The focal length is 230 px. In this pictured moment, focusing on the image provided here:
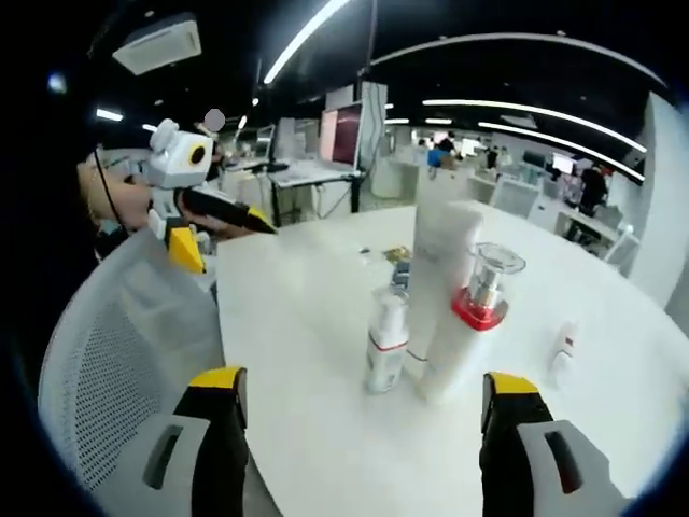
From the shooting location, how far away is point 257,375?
22.3cm

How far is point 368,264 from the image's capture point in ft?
1.472

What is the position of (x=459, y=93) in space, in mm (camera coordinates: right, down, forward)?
(2193, -3792, 3478)

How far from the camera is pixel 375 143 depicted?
4167 millimetres

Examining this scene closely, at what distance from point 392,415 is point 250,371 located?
167 mm

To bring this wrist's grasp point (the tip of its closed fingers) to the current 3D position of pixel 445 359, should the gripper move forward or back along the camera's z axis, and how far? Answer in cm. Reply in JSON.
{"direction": "forward", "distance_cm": 4.0}

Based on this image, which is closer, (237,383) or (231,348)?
(237,383)

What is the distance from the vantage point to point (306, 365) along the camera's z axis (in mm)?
243

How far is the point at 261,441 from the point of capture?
15.6cm

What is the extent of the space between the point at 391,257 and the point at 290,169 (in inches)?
23.96

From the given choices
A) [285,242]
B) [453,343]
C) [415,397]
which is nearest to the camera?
[453,343]

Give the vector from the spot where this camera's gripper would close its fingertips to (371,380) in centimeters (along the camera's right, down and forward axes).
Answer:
(0.2, 5.4, 7.5)

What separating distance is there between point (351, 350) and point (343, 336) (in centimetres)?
2.5

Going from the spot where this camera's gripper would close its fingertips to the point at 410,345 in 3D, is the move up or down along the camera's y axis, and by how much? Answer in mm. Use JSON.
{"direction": "down", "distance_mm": 24}

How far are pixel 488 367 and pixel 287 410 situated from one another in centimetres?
24.0

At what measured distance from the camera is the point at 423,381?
8.11 inches

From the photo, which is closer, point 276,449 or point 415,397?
point 276,449

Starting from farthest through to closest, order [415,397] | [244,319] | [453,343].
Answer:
[244,319] → [415,397] → [453,343]

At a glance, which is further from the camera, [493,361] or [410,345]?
[493,361]

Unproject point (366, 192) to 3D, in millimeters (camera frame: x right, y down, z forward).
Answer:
(165, -1433, 4141)

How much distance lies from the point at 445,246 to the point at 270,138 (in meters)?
1.458

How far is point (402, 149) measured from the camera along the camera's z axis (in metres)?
3.246

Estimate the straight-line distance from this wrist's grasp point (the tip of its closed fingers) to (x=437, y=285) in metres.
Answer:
0.083

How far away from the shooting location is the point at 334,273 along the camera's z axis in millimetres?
418

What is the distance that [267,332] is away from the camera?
28.4 cm

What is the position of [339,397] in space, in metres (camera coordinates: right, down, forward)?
(-0.019, 0.135, 0.209)

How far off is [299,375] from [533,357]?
31.6 centimetres
